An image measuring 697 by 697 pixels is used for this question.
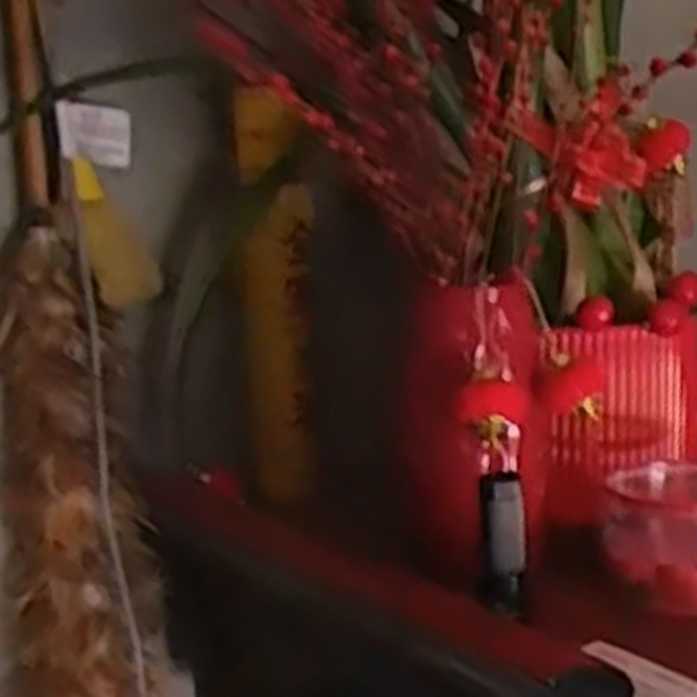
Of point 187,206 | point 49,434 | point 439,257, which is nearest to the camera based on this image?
point 439,257

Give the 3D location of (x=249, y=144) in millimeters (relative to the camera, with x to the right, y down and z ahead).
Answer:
(-81, -167, 1060)

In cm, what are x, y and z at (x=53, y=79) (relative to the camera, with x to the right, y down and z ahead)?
(-22.0, -20.0, 97.3)

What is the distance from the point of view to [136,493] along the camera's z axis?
98.6 centimetres

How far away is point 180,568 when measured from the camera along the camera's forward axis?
1047 millimetres

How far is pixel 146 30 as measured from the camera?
102.7 cm

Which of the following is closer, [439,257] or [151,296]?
[439,257]

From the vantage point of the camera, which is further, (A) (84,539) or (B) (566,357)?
(A) (84,539)

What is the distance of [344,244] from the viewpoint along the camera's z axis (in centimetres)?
107.5

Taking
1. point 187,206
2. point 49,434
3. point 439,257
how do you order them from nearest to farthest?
point 439,257 < point 49,434 < point 187,206

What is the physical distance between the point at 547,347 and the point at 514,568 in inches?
6.23

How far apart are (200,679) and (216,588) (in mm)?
99

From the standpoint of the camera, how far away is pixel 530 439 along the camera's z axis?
32.29 inches

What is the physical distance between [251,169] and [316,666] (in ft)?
1.484

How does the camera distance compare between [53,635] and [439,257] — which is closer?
[439,257]

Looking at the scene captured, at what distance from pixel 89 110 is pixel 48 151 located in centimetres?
4.7

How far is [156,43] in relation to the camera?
103.5cm

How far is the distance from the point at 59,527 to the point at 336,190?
0.350 m

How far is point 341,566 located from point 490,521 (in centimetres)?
42.6

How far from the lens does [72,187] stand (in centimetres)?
96.8

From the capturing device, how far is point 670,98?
4.236 ft

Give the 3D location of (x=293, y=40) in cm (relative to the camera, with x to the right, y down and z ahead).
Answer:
(-3.3, -18.8, 78.8)

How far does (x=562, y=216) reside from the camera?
902 millimetres
